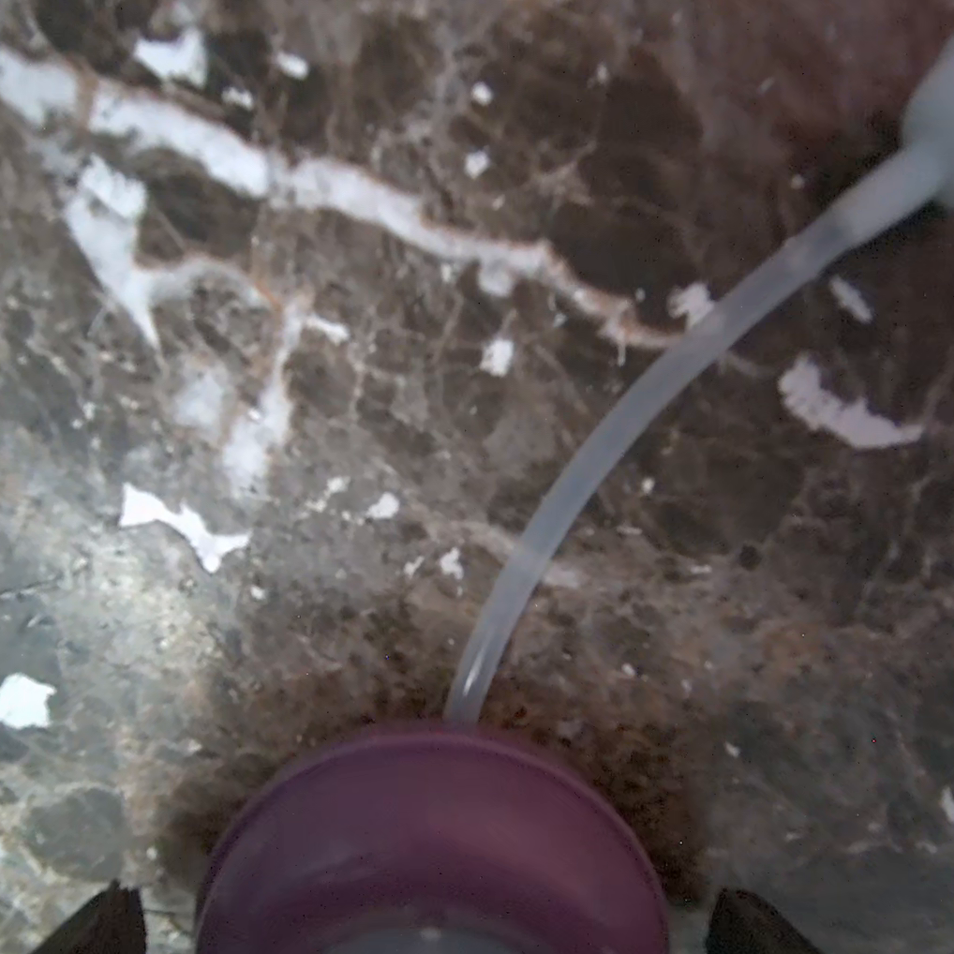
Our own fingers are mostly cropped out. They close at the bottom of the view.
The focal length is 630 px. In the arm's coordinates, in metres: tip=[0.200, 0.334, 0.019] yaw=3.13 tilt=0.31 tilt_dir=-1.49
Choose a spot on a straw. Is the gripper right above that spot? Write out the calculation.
Straw: at (630, 404)
Spot straight below the gripper: (424, 895)
Error right in the picture ≈ 0.028 m
Error up in the picture ≈ 0.071 m
Picture right, in the arm's axes = (cos(yaw), sin(yaw)) = (cos(3.13), sin(3.13)) = (-1.000, 0.012)
Picture up, in the arm's axes = (-sin(yaw), cos(yaw)) = (-0.012, -1.000)
Move = error right × picture right + error up × picture up = 0.028 × (-1.000, 0.012) + 0.071 × (-0.012, -1.000) = (-0.029, -0.071) m
New position = tip + move = (0.200, 0.334) + (-0.029, -0.071) = (0.171, 0.263) m
Length of the move = √((-0.029)² + (-0.071)²) = 0.077 m
Lined up (within 0.02 m)? 0.077 ≥ 0.02, so no
